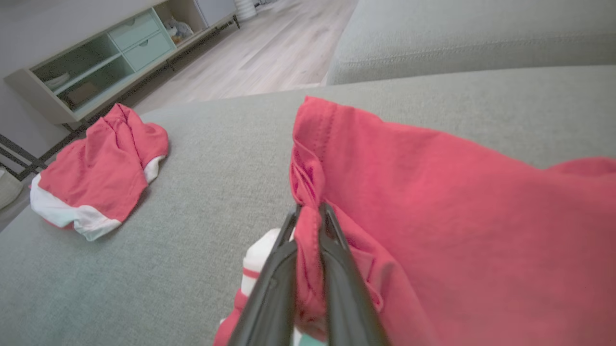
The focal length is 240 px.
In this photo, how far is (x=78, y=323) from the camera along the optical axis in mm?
170

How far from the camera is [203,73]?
5.911 feet

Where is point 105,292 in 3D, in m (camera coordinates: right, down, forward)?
(-0.159, 0.079, 0.180)

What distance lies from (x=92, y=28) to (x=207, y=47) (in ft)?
3.099

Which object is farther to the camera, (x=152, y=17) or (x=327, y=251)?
(x=152, y=17)

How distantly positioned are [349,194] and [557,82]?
0.244 meters

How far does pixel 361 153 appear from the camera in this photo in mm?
119

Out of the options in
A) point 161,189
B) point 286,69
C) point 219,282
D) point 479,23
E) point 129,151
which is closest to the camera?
point 219,282

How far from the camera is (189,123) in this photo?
351 millimetres

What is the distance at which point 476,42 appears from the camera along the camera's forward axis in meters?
0.366

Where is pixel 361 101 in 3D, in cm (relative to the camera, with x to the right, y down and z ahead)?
(5.8, -10.0, 25.9)

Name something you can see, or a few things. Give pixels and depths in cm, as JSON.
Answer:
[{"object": "low cabinet", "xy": [96, 62], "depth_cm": 162.2}]

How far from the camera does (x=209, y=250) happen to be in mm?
174

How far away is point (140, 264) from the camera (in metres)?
0.186

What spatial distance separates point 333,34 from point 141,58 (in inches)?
56.14

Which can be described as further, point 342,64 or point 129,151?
point 342,64

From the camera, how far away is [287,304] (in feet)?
0.208
